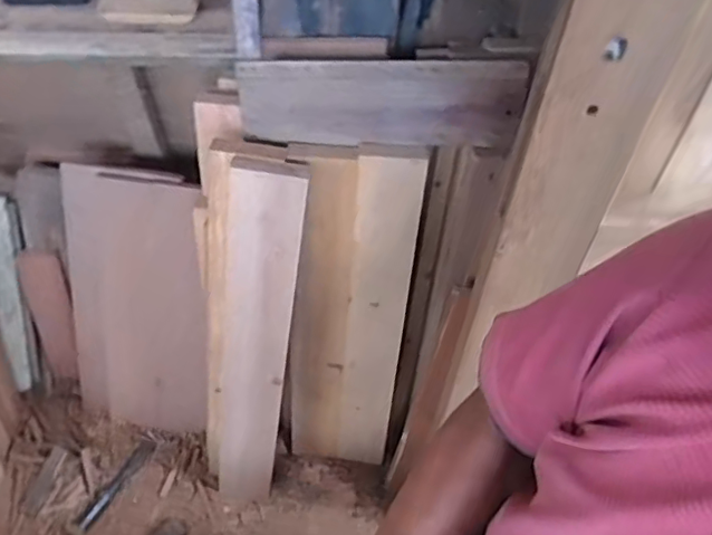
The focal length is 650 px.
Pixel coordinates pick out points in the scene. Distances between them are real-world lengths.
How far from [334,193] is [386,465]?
70.5 centimetres

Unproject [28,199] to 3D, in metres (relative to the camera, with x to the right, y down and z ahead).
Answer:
(-0.636, -0.132, 1.271)

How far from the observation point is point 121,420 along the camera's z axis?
1.440m

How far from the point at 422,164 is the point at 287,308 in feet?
1.032

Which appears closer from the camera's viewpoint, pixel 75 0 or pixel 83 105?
pixel 75 0

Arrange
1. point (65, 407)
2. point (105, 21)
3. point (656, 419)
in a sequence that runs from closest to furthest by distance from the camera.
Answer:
point (656, 419) → point (105, 21) → point (65, 407)

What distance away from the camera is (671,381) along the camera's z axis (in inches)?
9.69

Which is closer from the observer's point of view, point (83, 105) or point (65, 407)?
point (83, 105)

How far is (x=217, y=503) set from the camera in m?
1.329

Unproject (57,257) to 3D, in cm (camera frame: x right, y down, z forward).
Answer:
(-62.0, -2.1, 135.5)

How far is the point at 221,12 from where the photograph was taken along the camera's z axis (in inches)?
40.46

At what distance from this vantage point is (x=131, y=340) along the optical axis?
1.339 metres

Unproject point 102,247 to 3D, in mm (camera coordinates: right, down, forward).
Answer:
(-489, -38, 1258)

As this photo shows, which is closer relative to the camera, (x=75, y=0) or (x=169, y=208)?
(x=75, y=0)

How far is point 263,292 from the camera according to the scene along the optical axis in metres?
1.019

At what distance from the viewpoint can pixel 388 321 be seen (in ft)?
3.743

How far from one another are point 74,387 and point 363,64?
1073 millimetres

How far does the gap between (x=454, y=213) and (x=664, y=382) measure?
0.800 meters

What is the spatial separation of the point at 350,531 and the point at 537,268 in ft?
2.743

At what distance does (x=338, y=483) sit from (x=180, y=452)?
35.0 centimetres

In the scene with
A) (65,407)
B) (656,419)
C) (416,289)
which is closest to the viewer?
(656,419)

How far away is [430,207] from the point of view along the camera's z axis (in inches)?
41.48

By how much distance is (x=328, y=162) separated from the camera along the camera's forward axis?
0.925 meters
